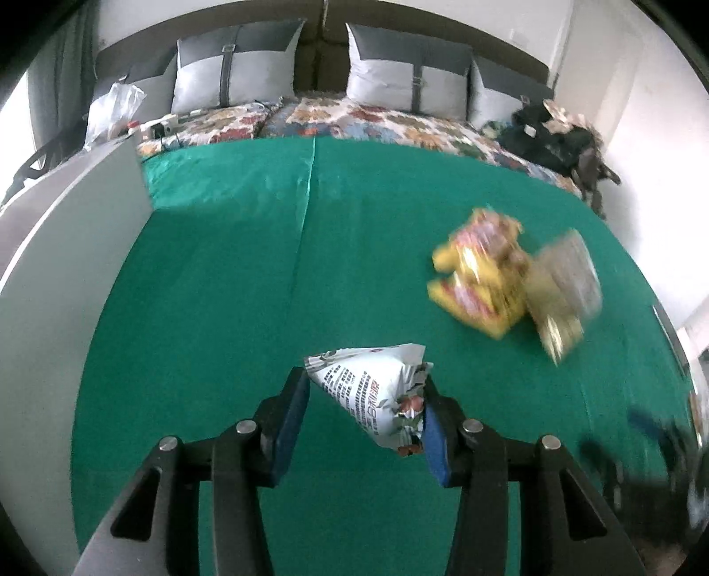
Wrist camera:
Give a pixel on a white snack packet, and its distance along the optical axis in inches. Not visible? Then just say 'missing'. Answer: <368, 386>, 3.6 inches
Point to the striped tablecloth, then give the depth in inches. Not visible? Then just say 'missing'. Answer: missing
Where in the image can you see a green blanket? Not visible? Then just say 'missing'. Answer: <220, 287>
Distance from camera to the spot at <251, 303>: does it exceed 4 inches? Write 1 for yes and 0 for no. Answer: 1
